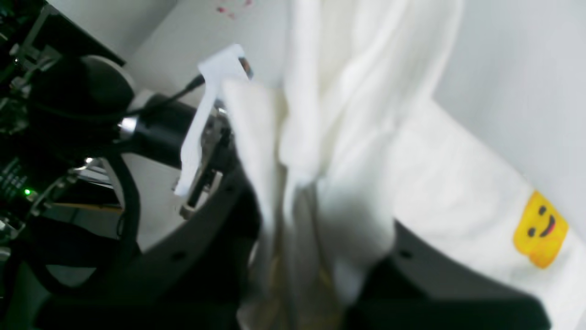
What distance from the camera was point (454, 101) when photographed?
22.7 cm

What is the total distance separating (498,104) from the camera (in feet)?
0.694

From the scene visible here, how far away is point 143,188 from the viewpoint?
371 mm

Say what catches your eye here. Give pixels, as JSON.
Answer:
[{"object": "T-shirt", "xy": [348, 138]}]

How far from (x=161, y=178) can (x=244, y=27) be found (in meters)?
0.268

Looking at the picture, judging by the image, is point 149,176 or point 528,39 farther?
point 149,176

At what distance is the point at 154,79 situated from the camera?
466 mm

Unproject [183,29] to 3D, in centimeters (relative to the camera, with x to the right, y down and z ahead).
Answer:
(-21.4, -26.3, 48.5)

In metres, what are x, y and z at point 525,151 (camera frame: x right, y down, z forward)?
(0.180, -0.010, 0.192)

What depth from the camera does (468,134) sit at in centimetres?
19.9

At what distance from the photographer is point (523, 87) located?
0.681 ft

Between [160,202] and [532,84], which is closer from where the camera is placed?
[532,84]

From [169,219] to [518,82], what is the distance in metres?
0.399

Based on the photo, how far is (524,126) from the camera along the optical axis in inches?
7.81

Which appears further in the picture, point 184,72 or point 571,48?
point 184,72

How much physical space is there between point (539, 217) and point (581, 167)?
0.155ft

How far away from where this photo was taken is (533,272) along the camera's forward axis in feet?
0.551

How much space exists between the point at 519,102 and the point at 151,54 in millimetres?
585
